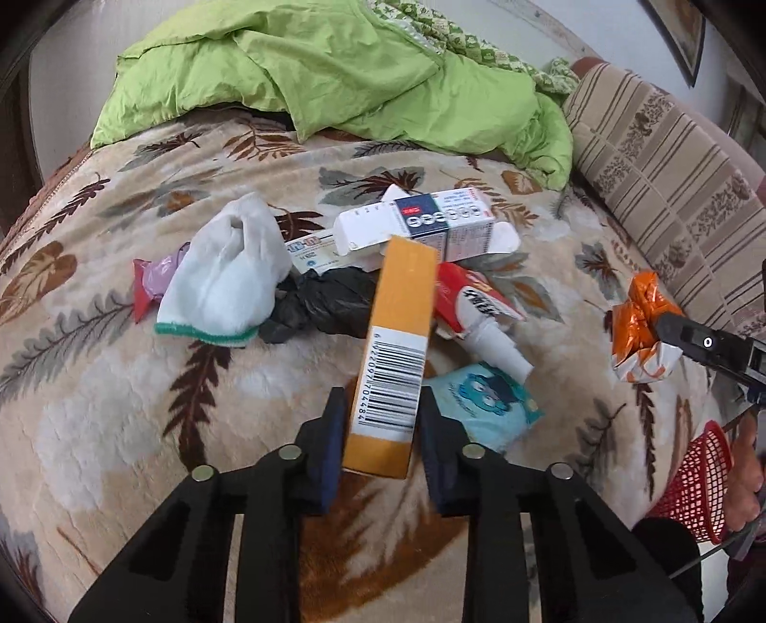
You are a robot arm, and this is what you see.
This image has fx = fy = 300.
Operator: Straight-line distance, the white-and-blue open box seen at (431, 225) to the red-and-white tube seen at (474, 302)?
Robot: 2.3 in.
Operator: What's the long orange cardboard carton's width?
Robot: 0.9 in.
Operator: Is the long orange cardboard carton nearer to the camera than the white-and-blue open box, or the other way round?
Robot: The long orange cardboard carton.
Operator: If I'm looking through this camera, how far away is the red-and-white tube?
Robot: 7.2 in.
